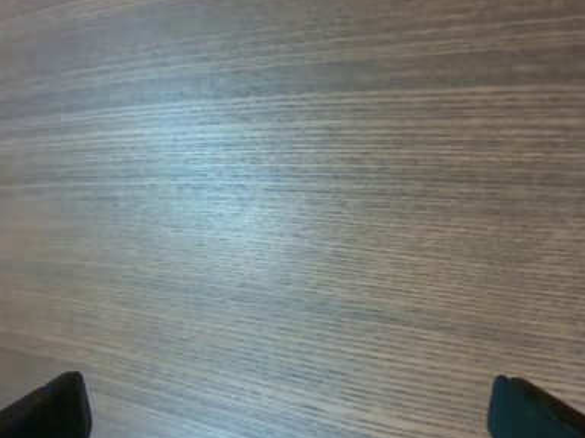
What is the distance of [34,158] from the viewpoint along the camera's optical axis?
31.2 centimetres

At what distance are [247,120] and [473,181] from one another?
0.360ft

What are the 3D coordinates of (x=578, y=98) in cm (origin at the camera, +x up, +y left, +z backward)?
(4.5, -10.6, -18.0)

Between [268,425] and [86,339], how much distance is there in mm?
127

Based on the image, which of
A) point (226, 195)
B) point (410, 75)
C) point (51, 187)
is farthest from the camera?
point (51, 187)

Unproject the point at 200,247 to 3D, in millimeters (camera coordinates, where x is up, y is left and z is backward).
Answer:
(-15, 47, -257)

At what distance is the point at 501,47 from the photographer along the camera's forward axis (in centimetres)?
19.1

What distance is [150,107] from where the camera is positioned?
269 mm

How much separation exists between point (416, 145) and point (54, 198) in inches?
8.73

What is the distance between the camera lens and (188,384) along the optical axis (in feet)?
0.86

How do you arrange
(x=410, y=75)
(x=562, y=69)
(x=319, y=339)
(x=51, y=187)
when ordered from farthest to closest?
1. (x=51, y=187)
2. (x=319, y=339)
3. (x=410, y=75)
4. (x=562, y=69)

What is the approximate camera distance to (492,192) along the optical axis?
7.63 inches

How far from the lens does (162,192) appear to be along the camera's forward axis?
0.27 metres

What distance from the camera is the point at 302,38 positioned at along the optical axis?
228mm

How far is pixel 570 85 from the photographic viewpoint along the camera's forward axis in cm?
18.1

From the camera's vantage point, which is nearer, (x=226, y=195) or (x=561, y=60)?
(x=561, y=60)

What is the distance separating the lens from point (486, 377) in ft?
0.65

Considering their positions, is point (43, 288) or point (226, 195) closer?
point (226, 195)

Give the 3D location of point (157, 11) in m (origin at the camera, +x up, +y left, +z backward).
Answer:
(0.112, 0.072, -0.265)

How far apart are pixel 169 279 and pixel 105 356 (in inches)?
2.69

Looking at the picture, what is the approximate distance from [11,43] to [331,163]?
0.780ft

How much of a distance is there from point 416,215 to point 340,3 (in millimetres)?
100

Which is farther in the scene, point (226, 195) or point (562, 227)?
point (226, 195)
